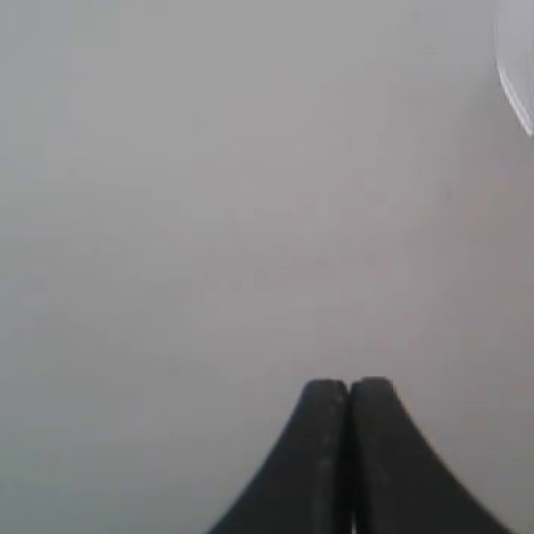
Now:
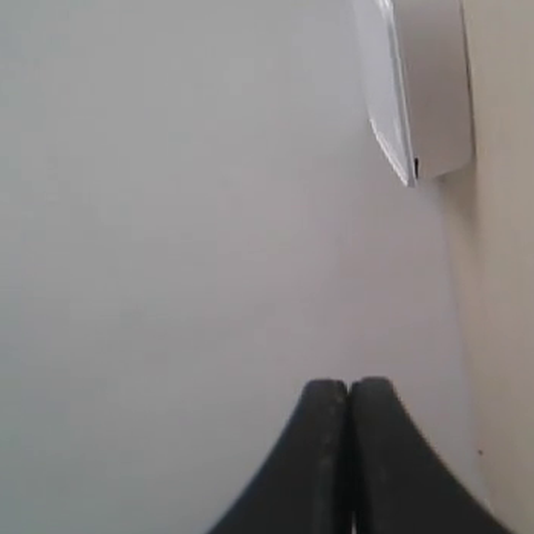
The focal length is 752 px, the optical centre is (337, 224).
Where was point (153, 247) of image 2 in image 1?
[266, 175]
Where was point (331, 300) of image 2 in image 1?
[433, 246]
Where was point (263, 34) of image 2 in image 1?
out of view
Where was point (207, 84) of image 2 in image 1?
[336, 15]
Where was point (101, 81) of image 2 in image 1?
[234, 4]
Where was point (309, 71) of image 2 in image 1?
[441, 8]
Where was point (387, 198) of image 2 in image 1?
[504, 148]
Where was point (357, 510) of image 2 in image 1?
on the gripper
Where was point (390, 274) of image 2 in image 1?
[497, 227]
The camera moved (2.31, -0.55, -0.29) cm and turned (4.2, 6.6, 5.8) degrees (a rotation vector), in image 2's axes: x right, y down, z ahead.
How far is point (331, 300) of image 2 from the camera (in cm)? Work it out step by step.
In image 1: (433, 246)
Lens distortion: small
Corrected for the turn = (433, 246) rotated by (-4.2, -6.6, -5.8) degrees = (351, 296)
Disparity in x = 351 − 331 = 20 px
Pixels from centre = 351 − 337 = 14 px
Depth = (focal length × move right − pixels from centre × move ahead) / disparity = (752 × 2.31 − 14 × (-0.29)) / 20 = (1737.12 − (-4.06)) / 20 = 1741.18 / 20 = 87.1 cm
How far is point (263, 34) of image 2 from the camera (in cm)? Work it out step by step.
In image 1: out of view, so can't triangulate
Depth ≈ 68.6 cm
